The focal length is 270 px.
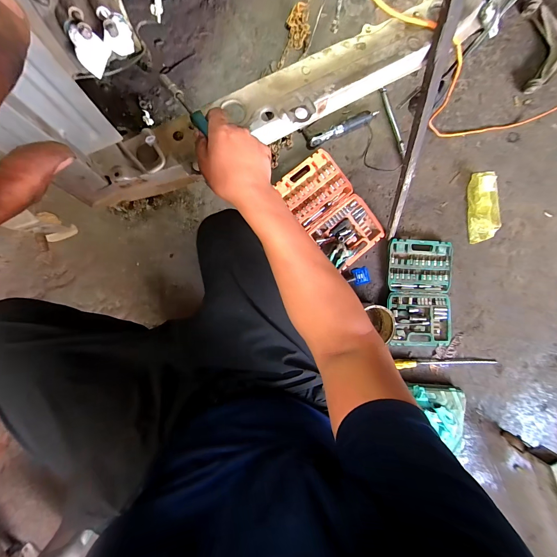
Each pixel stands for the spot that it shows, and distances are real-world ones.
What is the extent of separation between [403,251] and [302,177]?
18.35 inches

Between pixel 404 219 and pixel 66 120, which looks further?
pixel 404 219

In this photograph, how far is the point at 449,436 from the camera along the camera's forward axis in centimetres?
96.8

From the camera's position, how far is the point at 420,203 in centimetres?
101.9

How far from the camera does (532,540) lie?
101.8 centimetres

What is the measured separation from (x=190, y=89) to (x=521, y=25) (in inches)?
50.91

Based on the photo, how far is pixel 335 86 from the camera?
0.481 meters

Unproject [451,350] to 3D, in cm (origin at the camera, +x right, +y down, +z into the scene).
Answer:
(68.3, 28.4, 107.2)

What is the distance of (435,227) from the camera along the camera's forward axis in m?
1.063

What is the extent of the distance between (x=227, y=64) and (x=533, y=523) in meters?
2.025

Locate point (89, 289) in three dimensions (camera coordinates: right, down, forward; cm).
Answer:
(-62.4, 3.8, 91.8)

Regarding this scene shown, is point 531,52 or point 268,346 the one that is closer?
point 268,346

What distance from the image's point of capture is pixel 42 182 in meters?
0.147

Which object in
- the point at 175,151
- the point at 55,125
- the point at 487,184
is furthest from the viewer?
the point at 487,184

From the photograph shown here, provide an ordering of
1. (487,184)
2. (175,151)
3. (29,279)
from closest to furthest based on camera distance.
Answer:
(175,151), (29,279), (487,184)

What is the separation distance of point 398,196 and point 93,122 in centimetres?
76.0

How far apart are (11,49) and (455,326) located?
136.7 cm

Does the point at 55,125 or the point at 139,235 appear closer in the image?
the point at 55,125

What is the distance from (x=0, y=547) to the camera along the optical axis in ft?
2.665

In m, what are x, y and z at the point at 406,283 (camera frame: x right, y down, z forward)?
(0.486, 0.018, 1.025)

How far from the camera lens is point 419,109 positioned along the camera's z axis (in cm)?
59.7

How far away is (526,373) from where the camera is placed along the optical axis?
3.574 feet

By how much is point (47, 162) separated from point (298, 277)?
0.280 meters
